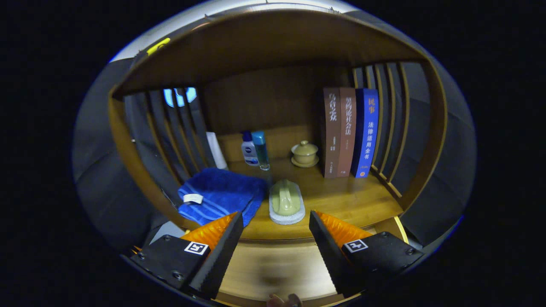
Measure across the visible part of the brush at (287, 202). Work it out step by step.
Real span ≈ 7.2 cm
Endpoints: (268, 202), (303, 202)
Span in the image = 303 - 268 = 35 px
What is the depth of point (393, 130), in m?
0.235
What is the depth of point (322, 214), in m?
0.124
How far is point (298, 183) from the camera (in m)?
0.365
